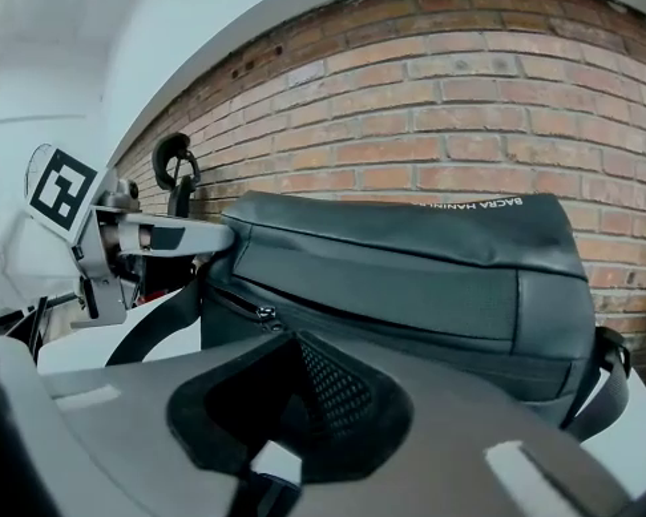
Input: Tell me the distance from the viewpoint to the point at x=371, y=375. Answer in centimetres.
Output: Roughly 6.9 centimetres from the viewpoint.
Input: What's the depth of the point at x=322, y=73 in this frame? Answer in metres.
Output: Roughly 0.371 metres.
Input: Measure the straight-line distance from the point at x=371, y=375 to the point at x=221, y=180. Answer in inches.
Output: approx 29.8 inches
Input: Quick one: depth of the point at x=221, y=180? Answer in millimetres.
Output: 634 millimetres or so.
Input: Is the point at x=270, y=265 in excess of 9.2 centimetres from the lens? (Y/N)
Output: Y
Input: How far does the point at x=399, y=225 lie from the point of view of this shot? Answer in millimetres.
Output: It's about 120 millimetres away.
